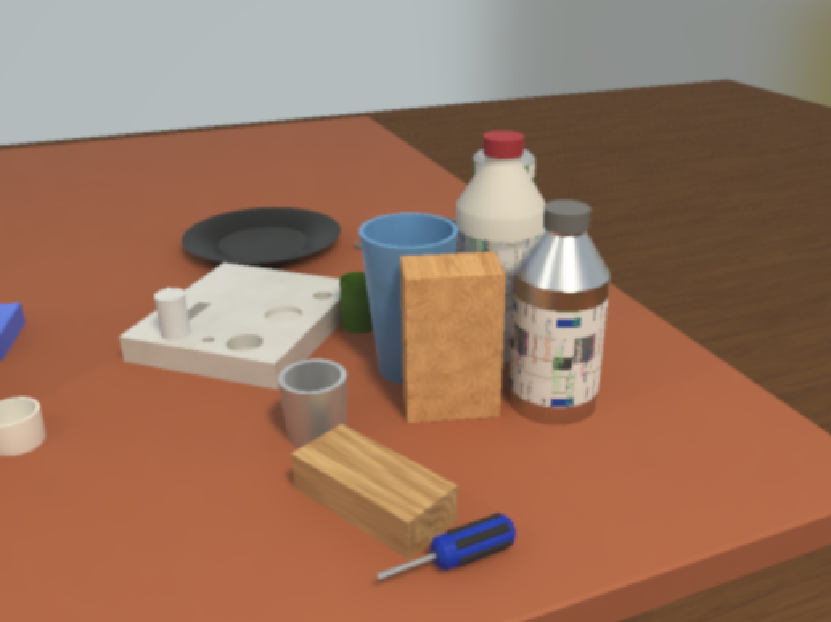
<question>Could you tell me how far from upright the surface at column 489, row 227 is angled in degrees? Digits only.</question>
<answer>0</answer>
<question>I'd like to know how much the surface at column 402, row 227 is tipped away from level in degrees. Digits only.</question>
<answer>85</answer>
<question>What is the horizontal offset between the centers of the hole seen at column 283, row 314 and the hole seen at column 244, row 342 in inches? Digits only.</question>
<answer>2.1</answer>
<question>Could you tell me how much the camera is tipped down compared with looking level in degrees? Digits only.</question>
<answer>26</answer>
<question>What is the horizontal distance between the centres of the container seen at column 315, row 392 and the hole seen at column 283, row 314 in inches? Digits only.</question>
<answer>5.7</answer>
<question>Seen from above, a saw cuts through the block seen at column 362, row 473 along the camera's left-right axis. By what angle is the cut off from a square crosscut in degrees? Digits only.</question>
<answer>47</answer>
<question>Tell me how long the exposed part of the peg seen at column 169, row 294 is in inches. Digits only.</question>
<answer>1.3</answer>
